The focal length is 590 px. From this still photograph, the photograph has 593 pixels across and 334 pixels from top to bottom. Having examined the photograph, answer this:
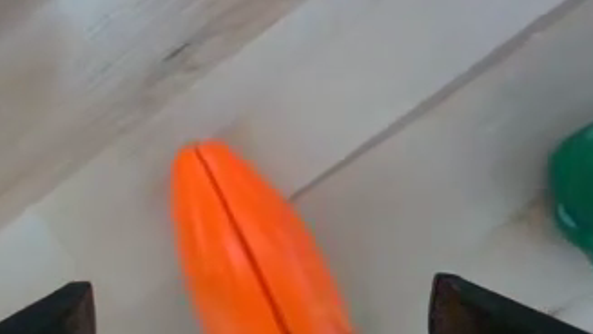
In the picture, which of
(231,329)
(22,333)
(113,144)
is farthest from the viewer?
(113,144)

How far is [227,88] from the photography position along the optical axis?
6.68 inches

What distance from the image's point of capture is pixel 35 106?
163 mm

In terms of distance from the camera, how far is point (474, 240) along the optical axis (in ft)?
0.601

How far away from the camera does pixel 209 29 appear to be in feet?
0.549

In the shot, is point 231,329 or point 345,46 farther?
point 345,46

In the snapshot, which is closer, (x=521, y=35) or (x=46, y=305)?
(x=46, y=305)

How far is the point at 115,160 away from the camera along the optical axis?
6.59 inches

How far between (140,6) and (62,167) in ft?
0.170

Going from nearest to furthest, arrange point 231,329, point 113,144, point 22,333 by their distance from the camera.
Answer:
point 22,333
point 231,329
point 113,144

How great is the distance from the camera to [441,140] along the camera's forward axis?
0.179 meters

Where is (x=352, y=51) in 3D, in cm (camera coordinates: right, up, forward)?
(1.5, 3.2, 17.3)

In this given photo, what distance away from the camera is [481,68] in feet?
0.585

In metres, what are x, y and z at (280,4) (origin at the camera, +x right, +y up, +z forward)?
(-0.005, 0.045, 0.169)

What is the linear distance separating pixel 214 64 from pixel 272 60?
0.017 metres

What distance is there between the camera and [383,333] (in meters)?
0.183

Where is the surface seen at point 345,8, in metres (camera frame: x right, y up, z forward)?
(0.013, 0.044, 0.172)

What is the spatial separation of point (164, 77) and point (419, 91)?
0.240ft

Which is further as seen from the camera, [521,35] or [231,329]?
[521,35]

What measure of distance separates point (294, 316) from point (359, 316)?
1.75 inches

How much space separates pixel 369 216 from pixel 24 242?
0.339 ft

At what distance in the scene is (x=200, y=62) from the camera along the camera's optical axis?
0.168 metres
